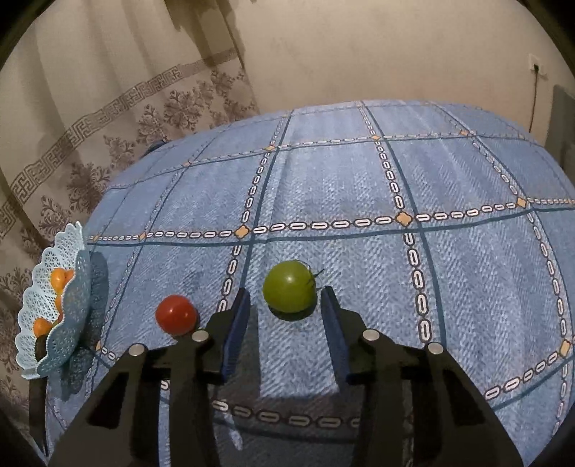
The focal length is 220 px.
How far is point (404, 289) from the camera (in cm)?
11.5
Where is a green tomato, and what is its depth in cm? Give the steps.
Pixel: (290, 284)
Edges: (287, 260), (290, 312)
Size in pixels = √((290 − 287)² + (312 − 260)²) = 52 px
Physical size ≈ 2.8 cm
Distance = focal length × physical size ÷ size in pixels = 220 × 2.8 ÷ 52 = 11.8 cm
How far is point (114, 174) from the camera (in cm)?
36.5
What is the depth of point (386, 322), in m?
0.107
